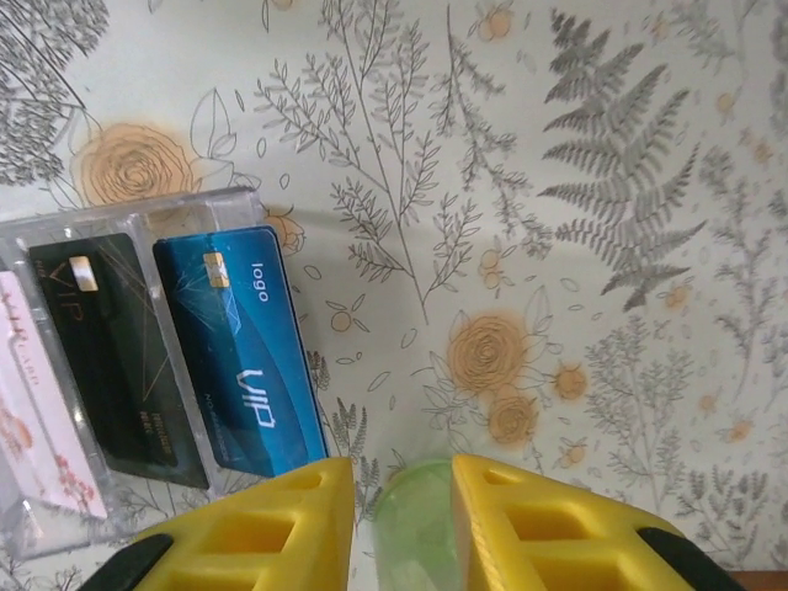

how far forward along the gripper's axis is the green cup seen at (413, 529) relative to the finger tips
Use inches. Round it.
4
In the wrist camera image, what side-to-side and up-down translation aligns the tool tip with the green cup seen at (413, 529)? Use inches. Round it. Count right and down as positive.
+0, +5
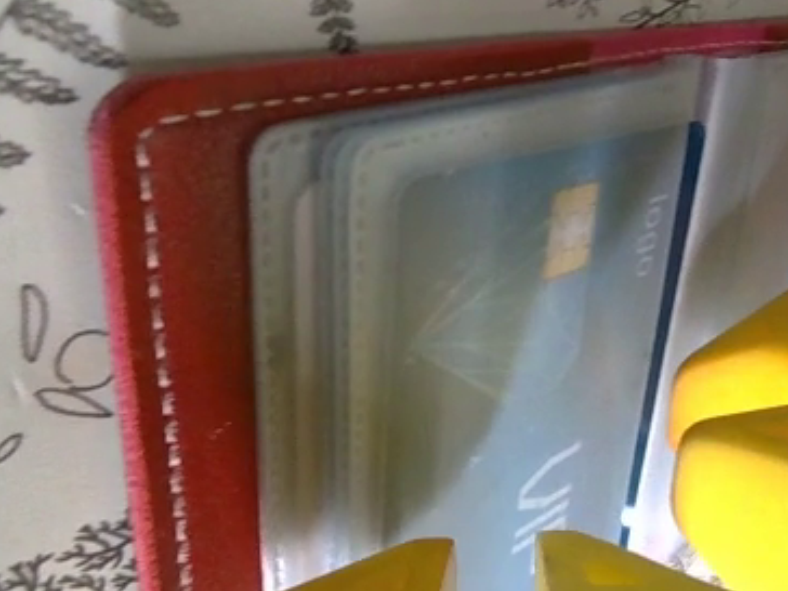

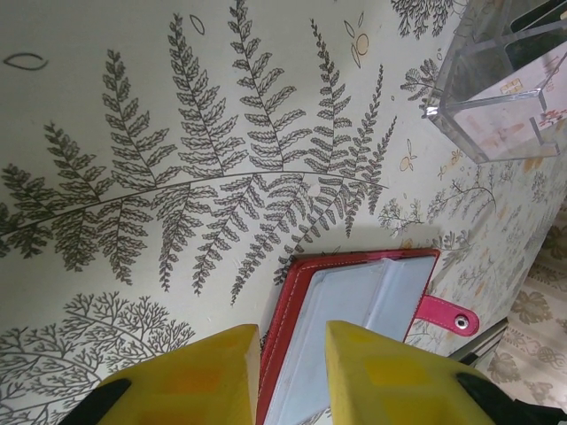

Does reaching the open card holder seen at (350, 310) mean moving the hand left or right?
right
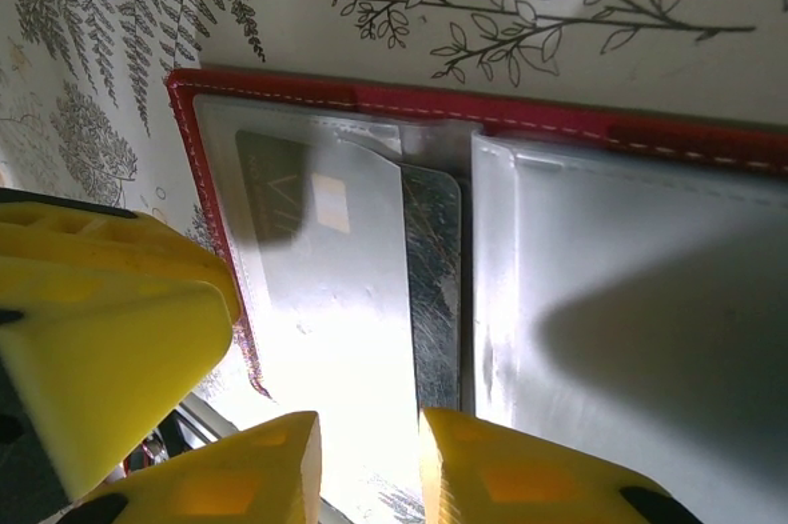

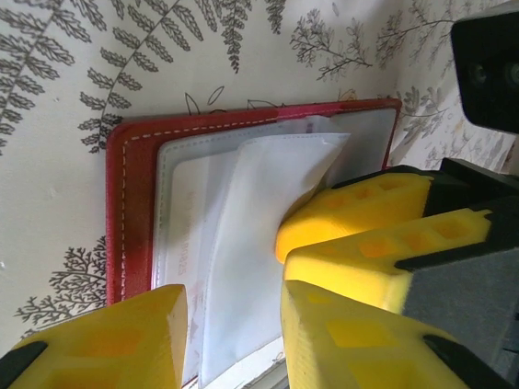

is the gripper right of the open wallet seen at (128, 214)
yes
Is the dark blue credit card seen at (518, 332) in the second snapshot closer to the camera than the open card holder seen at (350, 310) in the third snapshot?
yes
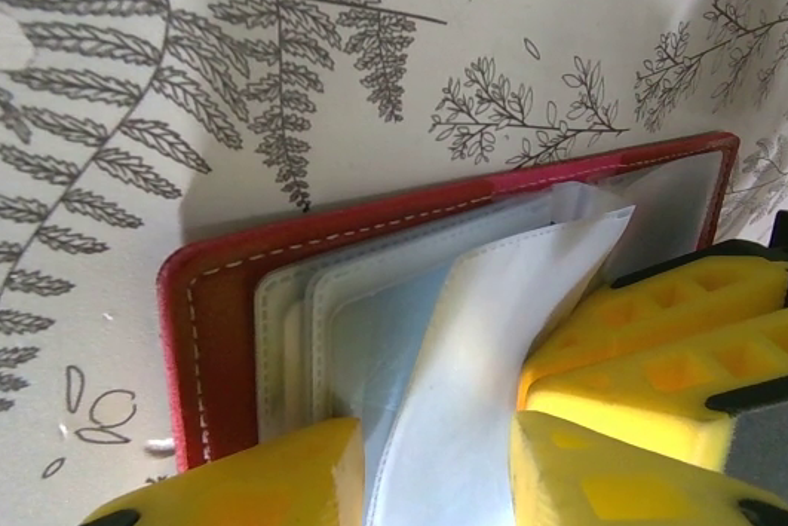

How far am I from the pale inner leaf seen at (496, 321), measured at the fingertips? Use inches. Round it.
1
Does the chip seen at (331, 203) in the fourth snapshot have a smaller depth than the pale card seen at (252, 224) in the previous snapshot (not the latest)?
yes
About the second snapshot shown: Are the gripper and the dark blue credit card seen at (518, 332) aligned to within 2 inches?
yes
